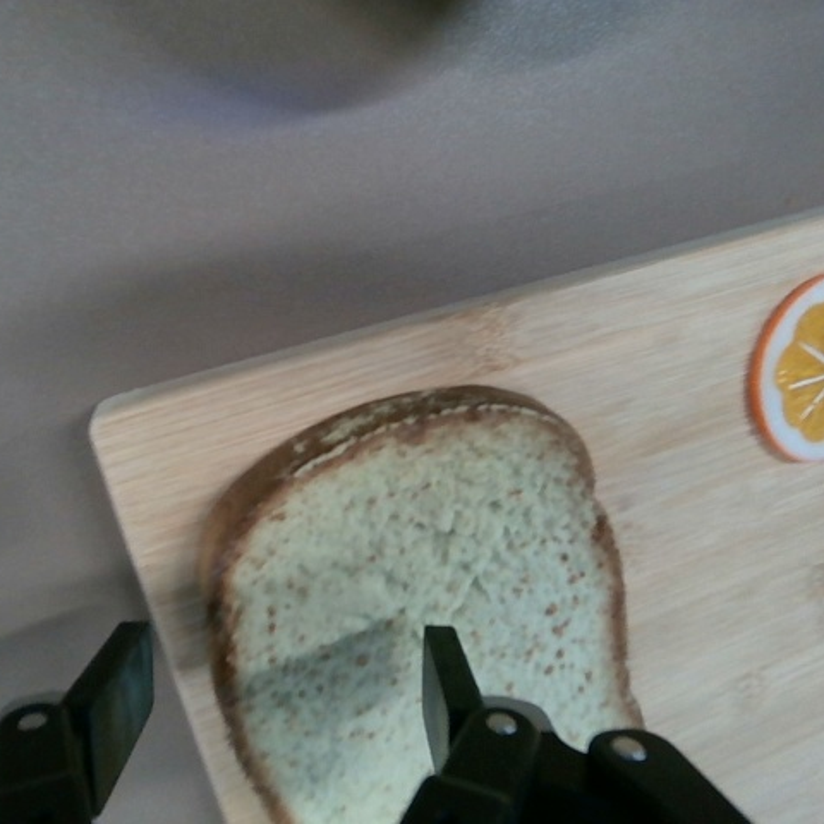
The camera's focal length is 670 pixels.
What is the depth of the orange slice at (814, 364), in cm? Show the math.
Actual span ≈ 5.7 cm
Edges: (814, 278), (814, 460)
Apparent span = 460 − 278 = 182 px
Distance = focal length × actual span ÷ apparent span = 670 × 5.7 ÷ 182 = 21.0 cm
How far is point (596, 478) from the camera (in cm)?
18.9
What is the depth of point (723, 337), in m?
0.189
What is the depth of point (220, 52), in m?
0.150
